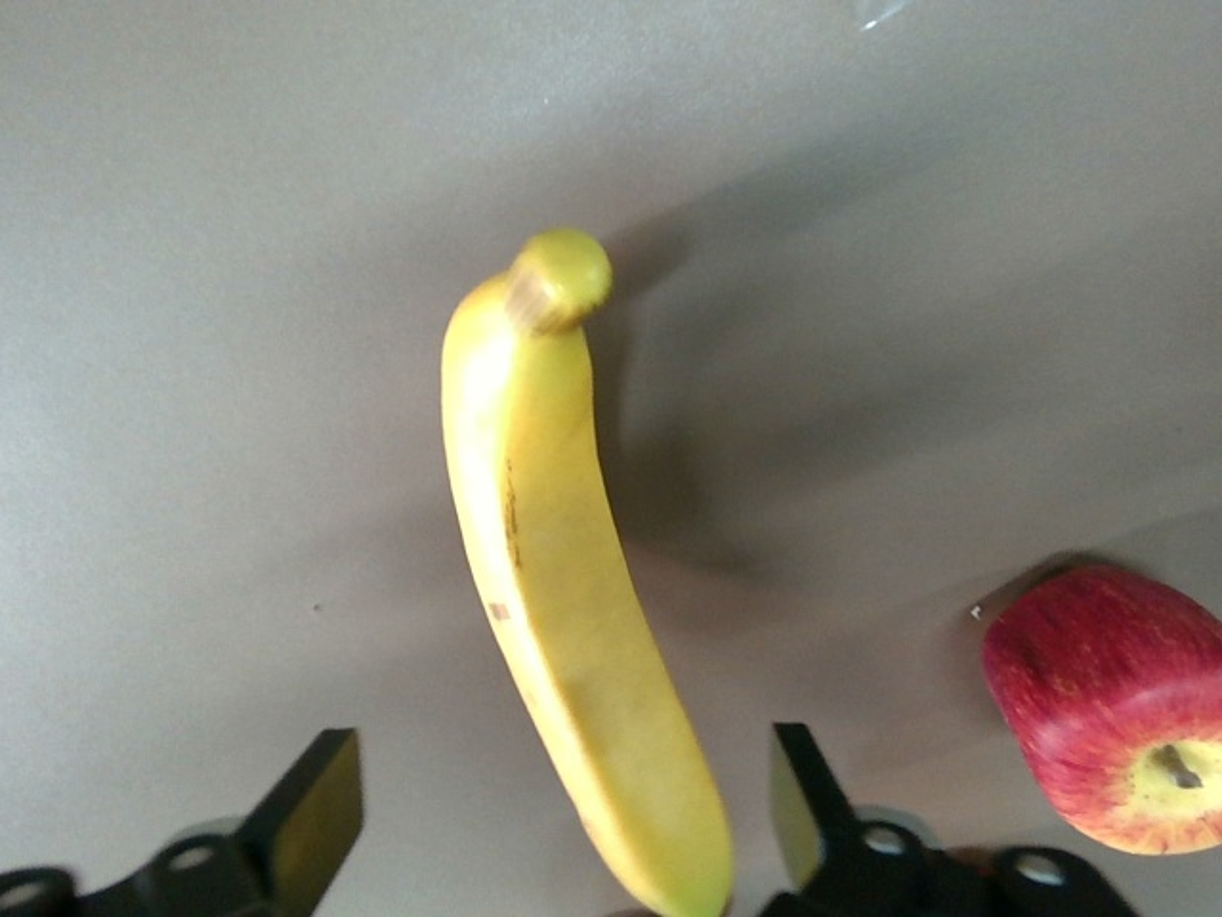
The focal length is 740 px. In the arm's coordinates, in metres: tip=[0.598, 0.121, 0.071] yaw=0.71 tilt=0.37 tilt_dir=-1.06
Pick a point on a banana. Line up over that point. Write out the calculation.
Banana: pixel (545, 554)
Spot straight below the gripper: (574, 722)
Offset right in the picture ≈ -0.006 m
Offset up in the picture ≈ 0.038 m
Picture right, in the arm's axes = (cos(yaw), sin(yaw)) = (cos(0.71), sin(0.71)) = (0.758, 0.652)
Picture up, in the arm's axes = (-sin(yaw), cos(yaw)) = (-0.652, 0.758)
Move = offset right × picture right + offset up × picture up = -0.006 × (0.758, 0.652) + 0.038 × (-0.652, 0.758) = (-0.029, 0.025) m
New position = tip + move = (0.598, 0.121) + (-0.029, 0.025) = (0.569, 0.146) m
Distance to move = √((-0.029)² + 0.025²) = 0.038 m
Lined up before moving (within 0.02 m)? 0.038 ≥ 0.02, so no
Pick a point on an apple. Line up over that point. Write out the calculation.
Apple: pixel (1100, 658)
Spot straight below the gripper: (574, 722)
Offset right in the picture ≈ 0.135 m
Offset up in the picture ≈ -0.004 m
Picture right, in the arm's axes = (cos(yaw), sin(yaw)) = (cos(0.71), sin(0.71)) = (0.758, 0.652)
Picture up, in the arm's axes = (-sin(yaw), cos(yaw)) = (-0.652, 0.758)
Move = offset right × picture right + offset up × picture up = 0.135 × (0.758, 0.652) + (-0.004) × (-0.652, 0.758) = (0.105, 0.085) m
New position = tip + move = (0.598, 0.121) + (0.105, 0.085) = (0.703, 0.206) m
Distance to move = √(0.105² + 0.085²) = 0.135 m
Lined up before moving (within 0.02 m)? 0.135 ≥ 0.02, so no
